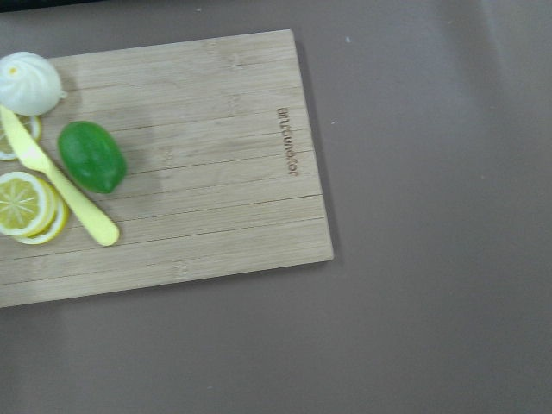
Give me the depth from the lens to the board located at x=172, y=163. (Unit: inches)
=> 15 in
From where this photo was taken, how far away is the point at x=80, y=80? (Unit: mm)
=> 398 mm
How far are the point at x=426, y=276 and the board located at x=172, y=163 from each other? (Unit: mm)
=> 271 mm
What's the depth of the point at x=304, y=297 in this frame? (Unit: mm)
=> 389 mm
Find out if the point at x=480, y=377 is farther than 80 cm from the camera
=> No
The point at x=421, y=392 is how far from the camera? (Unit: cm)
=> 38 cm
